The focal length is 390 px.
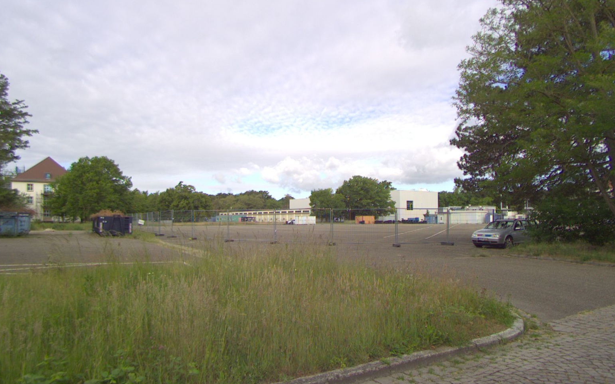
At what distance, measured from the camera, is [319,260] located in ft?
26.3

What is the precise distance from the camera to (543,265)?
490 inches

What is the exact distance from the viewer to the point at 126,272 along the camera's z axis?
6500mm

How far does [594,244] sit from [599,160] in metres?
5.53

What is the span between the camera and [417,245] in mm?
19949

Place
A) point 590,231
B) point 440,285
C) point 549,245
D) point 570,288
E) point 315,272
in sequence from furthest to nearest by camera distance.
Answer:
point 590,231 > point 549,245 > point 570,288 > point 440,285 > point 315,272

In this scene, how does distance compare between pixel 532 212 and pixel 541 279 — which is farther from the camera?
pixel 532 212

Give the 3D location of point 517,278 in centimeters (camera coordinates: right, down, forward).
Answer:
(514, 206, 989)

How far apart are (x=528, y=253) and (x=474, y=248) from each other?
3.07 meters

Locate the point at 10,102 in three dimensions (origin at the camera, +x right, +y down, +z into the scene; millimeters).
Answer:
(-59367, -17120, 75352)

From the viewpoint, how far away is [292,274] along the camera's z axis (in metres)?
7.06

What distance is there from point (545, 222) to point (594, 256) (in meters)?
5.20

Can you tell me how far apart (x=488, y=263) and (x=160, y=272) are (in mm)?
10134

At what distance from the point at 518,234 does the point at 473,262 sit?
26.1ft

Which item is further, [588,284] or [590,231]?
[590,231]

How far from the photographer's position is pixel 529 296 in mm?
7910

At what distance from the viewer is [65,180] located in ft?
227

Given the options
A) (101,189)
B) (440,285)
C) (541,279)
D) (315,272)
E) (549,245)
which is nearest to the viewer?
(315,272)

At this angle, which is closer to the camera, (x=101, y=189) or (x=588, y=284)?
(x=588, y=284)

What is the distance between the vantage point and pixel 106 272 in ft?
19.9

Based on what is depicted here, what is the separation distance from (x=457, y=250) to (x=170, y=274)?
13992 mm

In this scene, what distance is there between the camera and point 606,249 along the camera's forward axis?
1522 centimetres

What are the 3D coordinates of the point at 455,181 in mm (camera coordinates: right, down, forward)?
(9278, -616, 25425)
